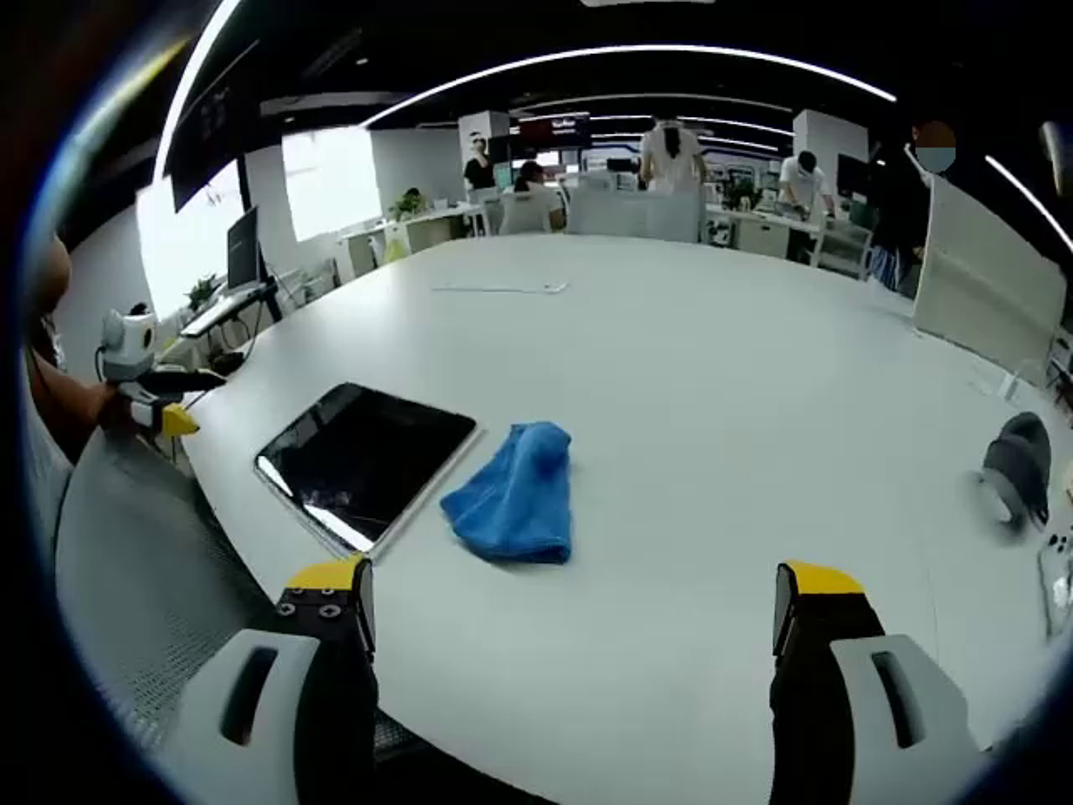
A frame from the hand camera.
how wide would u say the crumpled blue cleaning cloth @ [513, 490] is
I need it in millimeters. about 84 mm
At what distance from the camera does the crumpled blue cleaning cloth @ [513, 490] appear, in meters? about 0.220 m
